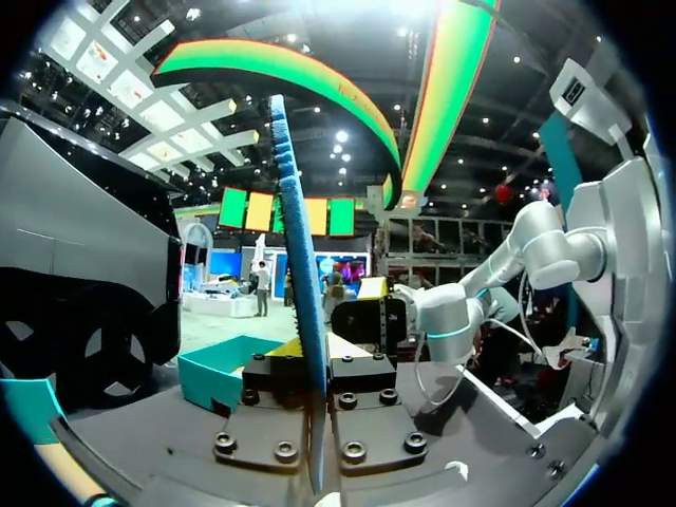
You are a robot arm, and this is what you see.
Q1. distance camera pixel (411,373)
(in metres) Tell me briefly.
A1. Pixel (411,373) appears at a camera distance of 0.79 metres.

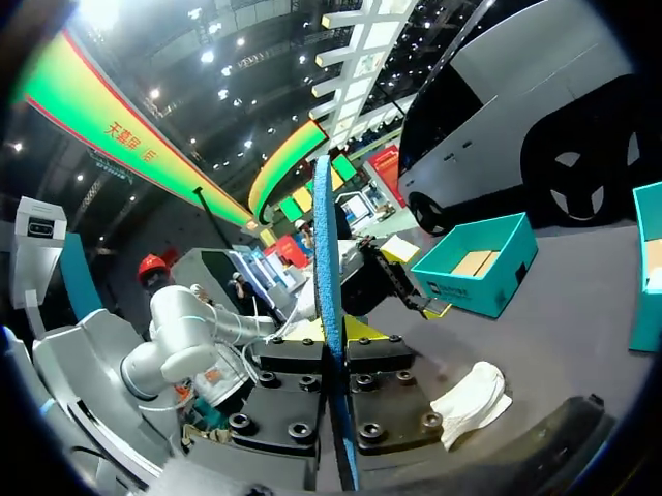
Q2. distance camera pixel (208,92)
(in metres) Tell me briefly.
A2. Pixel (208,92) appears at a camera distance of 3.88 metres.

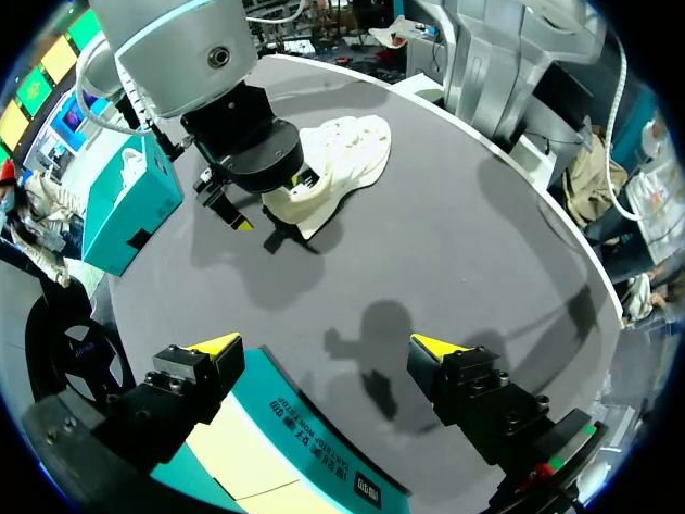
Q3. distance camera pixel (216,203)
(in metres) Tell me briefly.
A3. Pixel (216,203) appears at a camera distance of 0.22 metres.

